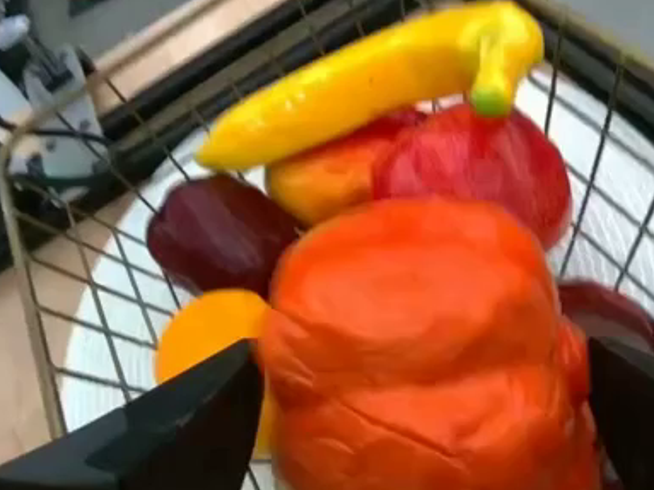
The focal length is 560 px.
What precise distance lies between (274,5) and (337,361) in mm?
411

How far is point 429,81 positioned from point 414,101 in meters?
0.02

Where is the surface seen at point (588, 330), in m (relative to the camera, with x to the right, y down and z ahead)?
(0.088, 0.029, 0.178)

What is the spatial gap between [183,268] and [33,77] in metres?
0.32

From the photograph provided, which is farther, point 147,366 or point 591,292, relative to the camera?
point 147,366

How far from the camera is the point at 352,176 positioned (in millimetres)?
269

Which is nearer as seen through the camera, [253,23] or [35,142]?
[35,142]

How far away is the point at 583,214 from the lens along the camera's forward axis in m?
0.26

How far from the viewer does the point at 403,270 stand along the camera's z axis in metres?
0.09

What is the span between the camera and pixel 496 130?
0.20 meters

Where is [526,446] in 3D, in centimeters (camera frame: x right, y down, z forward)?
(3.1, 3.1, 8.2)

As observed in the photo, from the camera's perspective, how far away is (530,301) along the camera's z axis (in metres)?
0.09

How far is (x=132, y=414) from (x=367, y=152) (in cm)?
20.9

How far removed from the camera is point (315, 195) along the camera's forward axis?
27.9 centimetres

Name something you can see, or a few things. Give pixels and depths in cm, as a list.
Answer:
- orange pepper (417, 379): 8.7 cm

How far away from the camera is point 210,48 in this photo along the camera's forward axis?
0.44 m

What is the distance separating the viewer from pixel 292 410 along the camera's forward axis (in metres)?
0.10
